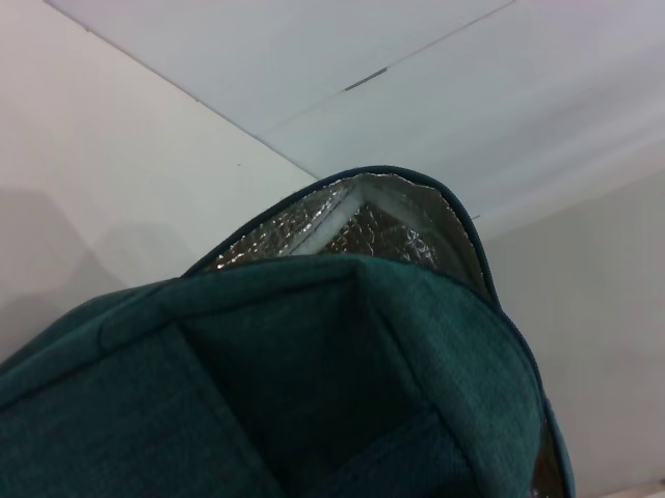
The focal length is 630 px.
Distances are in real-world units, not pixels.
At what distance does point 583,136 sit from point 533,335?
66.8 cm

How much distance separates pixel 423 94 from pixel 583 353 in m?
1.050

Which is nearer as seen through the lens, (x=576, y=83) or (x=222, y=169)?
(x=222, y=169)

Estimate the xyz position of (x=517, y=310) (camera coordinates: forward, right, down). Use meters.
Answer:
(1.515, 0.458, 0.142)

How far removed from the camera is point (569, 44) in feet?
2.096

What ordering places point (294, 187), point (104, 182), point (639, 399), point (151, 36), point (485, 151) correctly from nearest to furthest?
point (104, 182), point (151, 36), point (294, 187), point (485, 151), point (639, 399)

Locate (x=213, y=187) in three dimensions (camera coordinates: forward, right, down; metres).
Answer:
(0.498, -0.088, -0.051)

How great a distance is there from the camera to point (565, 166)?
1.096 metres

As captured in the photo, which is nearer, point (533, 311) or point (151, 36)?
point (151, 36)

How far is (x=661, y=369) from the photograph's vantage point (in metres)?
1.439

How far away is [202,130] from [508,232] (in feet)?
3.767

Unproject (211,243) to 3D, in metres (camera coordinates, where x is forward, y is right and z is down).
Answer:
(0.461, -0.083, -0.006)

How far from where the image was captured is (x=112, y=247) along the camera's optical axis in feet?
1.147

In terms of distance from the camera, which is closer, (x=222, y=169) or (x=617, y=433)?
(x=222, y=169)

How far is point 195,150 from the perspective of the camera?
491 mm

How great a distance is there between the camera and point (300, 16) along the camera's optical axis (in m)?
0.457

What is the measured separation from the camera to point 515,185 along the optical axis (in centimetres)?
110.2

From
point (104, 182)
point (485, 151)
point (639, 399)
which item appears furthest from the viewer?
point (639, 399)

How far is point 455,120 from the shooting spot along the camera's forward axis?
0.729m

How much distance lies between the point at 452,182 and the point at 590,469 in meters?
0.889

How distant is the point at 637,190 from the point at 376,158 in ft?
3.183

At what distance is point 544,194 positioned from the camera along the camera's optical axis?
1.250 m

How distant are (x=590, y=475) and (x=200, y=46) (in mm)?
1385
